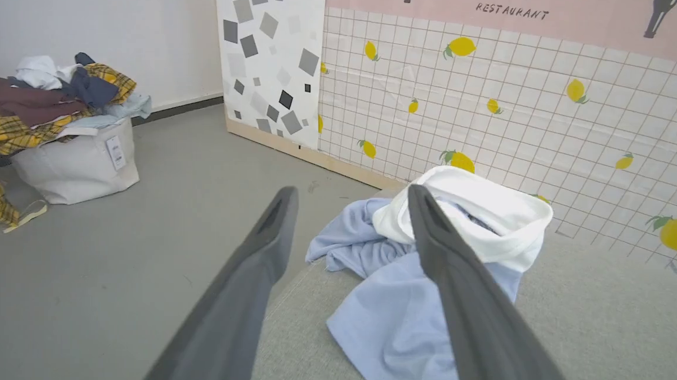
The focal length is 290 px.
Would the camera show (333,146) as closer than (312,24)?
No

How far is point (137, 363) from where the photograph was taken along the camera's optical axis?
0.596m

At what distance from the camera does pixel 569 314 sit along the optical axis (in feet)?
0.993

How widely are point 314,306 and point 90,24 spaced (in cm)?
160.1

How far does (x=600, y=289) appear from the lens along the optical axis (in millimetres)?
335

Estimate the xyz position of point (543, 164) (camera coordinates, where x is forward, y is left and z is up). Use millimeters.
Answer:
(831, -612, 77)

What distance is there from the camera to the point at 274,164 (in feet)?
4.289

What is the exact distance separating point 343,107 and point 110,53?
3.784ft

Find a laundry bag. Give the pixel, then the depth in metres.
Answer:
(77, 160), 0.894 metres

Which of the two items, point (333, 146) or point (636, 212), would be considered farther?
point (333, 146)

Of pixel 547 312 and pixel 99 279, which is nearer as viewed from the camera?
pixel 547 312

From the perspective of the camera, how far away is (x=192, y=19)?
1.505 metres

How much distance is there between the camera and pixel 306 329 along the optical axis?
0.296 metres

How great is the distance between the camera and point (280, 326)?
303mm

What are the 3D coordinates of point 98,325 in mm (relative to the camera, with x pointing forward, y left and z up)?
(650, 545, -310)

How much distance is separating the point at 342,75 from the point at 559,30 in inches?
25.44

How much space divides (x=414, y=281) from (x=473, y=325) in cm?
21.5

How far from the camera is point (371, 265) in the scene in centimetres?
33.9
